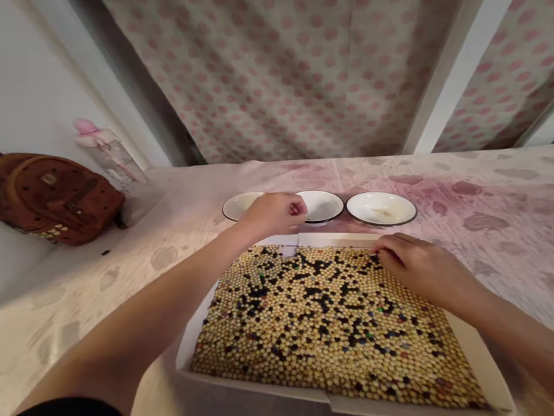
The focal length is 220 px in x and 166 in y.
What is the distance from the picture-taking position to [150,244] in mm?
426

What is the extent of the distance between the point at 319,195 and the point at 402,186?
0.204 m

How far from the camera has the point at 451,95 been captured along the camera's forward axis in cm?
51.1

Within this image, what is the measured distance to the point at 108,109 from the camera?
0.590 meters

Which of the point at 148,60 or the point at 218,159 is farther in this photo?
the point at 218,159

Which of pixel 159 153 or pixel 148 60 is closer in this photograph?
pixel 148 60

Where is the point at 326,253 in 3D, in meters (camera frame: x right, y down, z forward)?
(0.079, 0.098, 0.361)

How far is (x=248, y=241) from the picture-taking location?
296 millimetres

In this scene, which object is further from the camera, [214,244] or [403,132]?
[403,132]

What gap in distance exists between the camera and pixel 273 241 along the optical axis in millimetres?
386

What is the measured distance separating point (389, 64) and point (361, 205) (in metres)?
0.448

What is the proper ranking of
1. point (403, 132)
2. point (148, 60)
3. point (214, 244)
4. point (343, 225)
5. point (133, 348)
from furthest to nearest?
point (403, 132) → point (148, 60) → point (343, 225) → point (214, 244) → point (133, 348)

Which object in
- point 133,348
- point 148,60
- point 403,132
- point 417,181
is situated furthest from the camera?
point 403,132

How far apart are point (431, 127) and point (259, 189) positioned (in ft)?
1.517

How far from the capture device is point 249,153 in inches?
31.52

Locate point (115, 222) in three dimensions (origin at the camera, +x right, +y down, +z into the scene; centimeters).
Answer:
(-36.1, 4.2, 48.1)

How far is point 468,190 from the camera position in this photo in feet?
1.568

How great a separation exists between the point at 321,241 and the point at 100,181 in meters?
0.481

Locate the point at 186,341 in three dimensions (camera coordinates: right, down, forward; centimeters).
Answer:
(-10.6, 20.7, 24.9)

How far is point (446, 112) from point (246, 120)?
50.9 centimetres

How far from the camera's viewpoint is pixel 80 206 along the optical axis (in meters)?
0.415

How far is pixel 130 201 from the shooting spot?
0.561 meters

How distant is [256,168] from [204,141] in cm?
28.2
